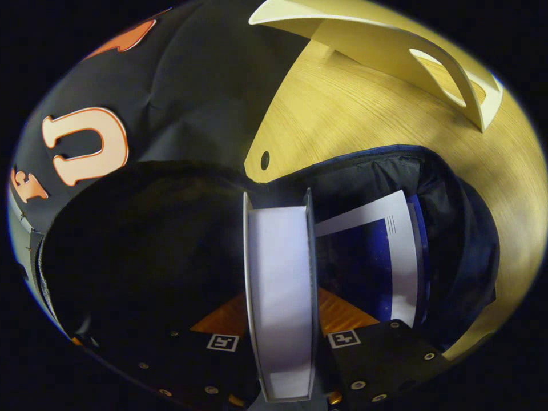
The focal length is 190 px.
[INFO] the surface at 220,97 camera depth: 362 millimetres
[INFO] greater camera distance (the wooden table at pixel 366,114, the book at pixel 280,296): The wooden table
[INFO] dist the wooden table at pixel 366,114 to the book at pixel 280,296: 250 millimetres
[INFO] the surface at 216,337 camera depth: 63 millimetres
